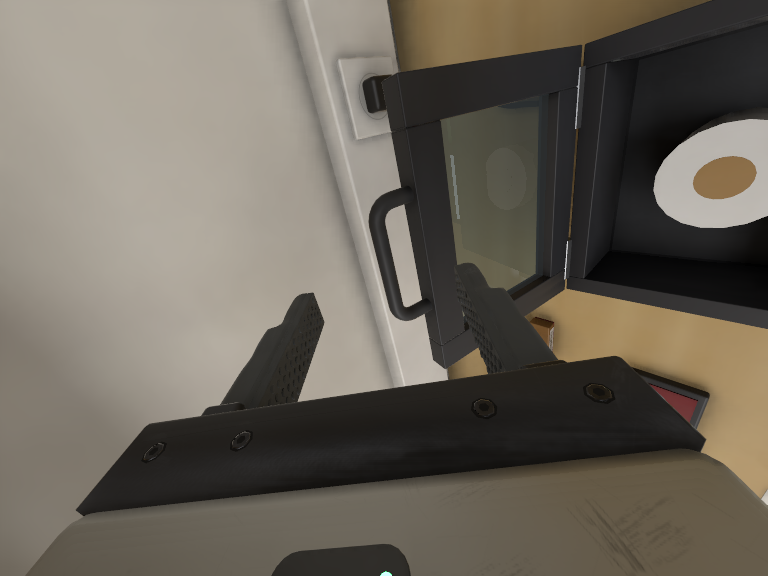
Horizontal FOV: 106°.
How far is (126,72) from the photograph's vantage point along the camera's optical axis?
0.258m

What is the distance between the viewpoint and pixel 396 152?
171mm

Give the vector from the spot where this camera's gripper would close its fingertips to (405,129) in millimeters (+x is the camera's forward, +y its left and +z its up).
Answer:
(4, -11, 89)

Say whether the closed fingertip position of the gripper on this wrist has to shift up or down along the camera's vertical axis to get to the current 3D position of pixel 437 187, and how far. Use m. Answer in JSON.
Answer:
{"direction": "up", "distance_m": 0.065}

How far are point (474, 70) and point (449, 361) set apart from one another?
19.5cm

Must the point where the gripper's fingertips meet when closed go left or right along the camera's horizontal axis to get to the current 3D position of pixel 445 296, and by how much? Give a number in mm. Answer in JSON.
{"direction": "right", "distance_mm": 43}

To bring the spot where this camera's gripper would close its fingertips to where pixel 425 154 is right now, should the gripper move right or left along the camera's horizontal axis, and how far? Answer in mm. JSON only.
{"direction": "right", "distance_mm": 23}

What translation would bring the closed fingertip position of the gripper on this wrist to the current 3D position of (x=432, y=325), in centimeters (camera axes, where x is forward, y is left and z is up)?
(6.9, -3.6, -2.5)

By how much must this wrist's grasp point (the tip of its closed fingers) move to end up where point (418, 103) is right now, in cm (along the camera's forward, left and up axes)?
(0.2, -1.7, 10.2)

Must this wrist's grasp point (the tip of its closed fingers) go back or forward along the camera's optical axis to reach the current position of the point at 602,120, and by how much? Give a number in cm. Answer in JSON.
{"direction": "forward", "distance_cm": 6.6}

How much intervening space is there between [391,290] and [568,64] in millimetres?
201

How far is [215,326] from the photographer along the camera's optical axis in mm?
351

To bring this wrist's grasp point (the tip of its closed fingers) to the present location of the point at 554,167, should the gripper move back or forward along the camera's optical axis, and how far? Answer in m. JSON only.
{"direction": "forward", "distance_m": 0.078}

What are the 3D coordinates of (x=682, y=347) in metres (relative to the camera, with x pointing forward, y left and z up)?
(0.329, -0.338, -0.067)

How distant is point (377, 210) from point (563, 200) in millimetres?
179

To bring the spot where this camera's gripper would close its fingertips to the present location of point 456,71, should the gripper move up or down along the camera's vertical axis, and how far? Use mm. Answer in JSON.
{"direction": "up", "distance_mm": 124}

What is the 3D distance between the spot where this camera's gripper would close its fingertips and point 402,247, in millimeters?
323

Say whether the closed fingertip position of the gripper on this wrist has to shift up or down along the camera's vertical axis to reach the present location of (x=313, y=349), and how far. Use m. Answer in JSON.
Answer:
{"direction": "down", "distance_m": 0.025}

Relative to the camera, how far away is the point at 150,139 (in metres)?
0.277

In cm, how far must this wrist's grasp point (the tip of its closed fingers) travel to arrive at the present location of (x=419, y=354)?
42.9
